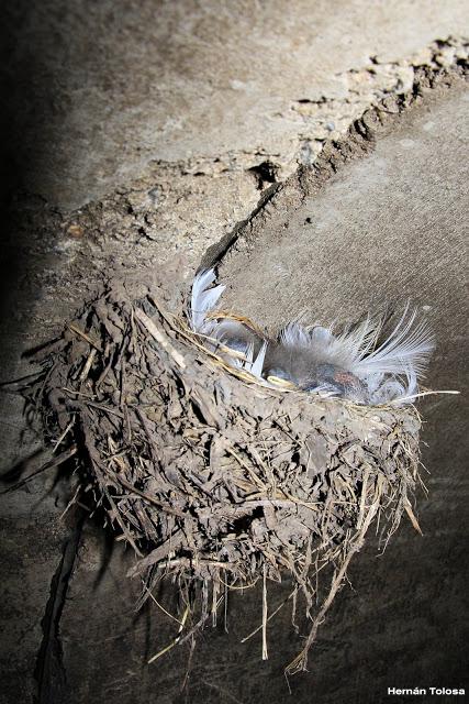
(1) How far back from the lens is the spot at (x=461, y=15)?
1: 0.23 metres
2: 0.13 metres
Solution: 1
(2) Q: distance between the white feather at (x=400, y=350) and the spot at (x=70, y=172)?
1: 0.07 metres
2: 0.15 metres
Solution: 2
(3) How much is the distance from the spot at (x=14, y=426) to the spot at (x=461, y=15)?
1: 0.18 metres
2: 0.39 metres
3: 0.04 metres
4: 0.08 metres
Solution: 1
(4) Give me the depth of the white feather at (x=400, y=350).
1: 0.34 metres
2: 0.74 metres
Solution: 1
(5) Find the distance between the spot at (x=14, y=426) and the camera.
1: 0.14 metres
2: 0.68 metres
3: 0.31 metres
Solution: 3
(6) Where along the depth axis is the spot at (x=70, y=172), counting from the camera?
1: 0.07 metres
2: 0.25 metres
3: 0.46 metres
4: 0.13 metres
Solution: 2
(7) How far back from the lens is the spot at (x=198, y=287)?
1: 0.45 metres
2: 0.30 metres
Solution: 2
